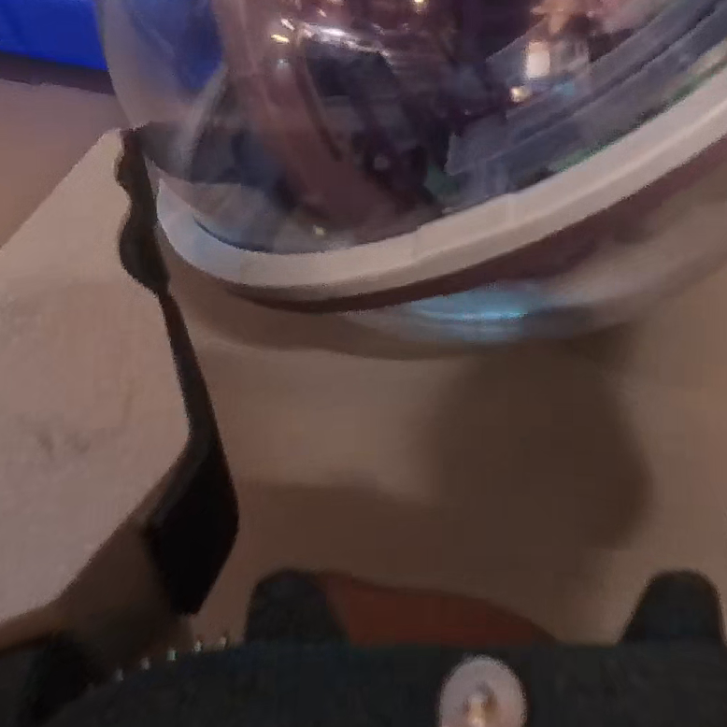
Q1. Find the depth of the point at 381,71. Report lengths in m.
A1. approx. 0.098 m

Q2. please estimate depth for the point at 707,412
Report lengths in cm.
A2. approx. 18.2 cm

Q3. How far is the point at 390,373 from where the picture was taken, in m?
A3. approx. 0.202 m

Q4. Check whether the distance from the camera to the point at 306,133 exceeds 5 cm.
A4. yes

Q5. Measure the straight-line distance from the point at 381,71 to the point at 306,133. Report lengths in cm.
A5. approx. 1.4 cm

